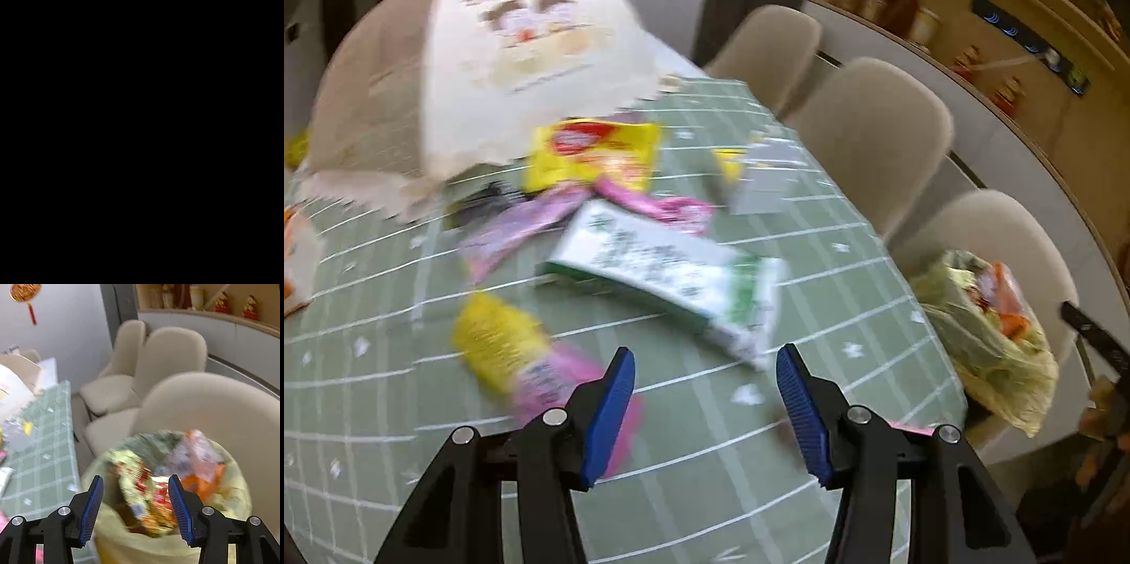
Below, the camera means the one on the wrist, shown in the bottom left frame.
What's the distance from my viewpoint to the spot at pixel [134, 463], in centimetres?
24.8 centimetres
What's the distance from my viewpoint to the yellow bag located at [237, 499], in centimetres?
16.5 centimetres
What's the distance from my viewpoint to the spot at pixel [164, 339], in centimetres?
69.4 centimetres
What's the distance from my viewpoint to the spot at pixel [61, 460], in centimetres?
29.4 centimetres
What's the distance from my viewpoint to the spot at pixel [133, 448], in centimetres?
29.9 centimetres
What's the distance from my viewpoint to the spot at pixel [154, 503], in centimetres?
20.5 centimetres
